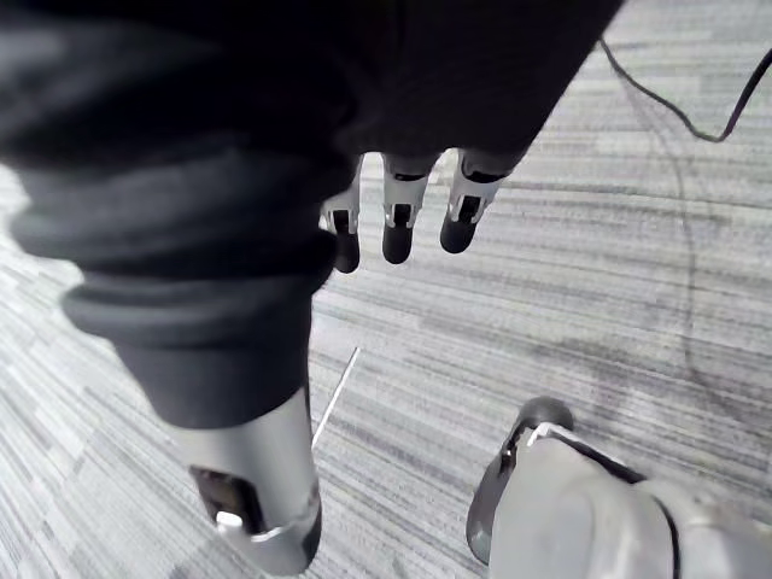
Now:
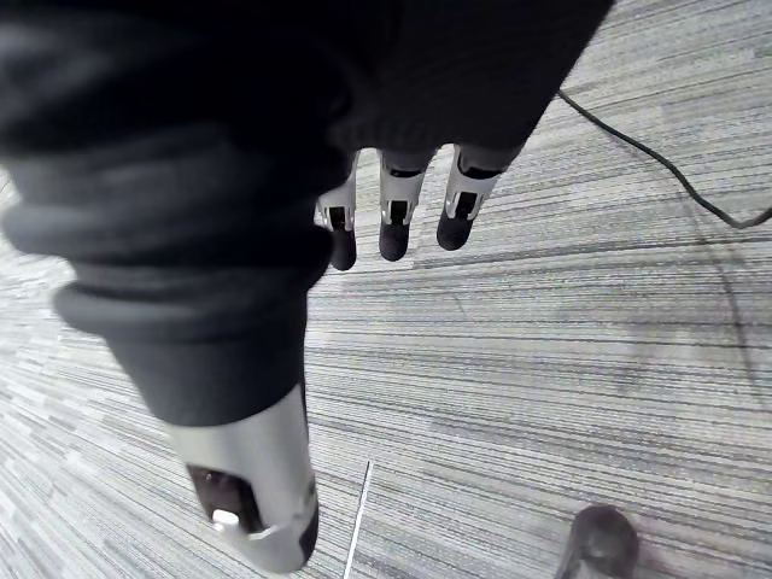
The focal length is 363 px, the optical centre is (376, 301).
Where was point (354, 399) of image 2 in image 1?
[353, 294]
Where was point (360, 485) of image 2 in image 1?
[344, 364]
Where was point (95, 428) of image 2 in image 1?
hidden
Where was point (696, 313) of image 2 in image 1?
[679, 259]
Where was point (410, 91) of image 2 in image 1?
on the gripper
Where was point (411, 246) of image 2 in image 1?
[436, 166]
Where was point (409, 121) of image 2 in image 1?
on the gripper
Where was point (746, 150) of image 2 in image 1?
[764, 128]
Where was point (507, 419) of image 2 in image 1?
[490, 324]
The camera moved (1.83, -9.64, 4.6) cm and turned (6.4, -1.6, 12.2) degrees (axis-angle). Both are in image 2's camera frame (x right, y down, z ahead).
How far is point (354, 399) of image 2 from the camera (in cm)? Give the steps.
Same point in image 1: (353, 294)
Lens distortion: small
Corrected for the turn = (353, 294) rotated by (-6.4, 1.6, -12.2) degrees = (366, 338)
Parallax in y = 338 − 399 = -61 px
Pixels from centre = 338 − 301 = 37 px
Depth = (focal length × move down − pixels from centre × move ahead) ÷ parallax = (363 × (-9.64) − 37 × 4.6) ÷ (-61) = (-3499.32 − 170.2) ÷ (-61) = -3669.52 ÷ (-61) = 60.2 cm
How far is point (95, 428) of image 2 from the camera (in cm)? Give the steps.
Same point in image 1: hidden, so can't triangulate
Estimated depth ≈ 97.2 cm
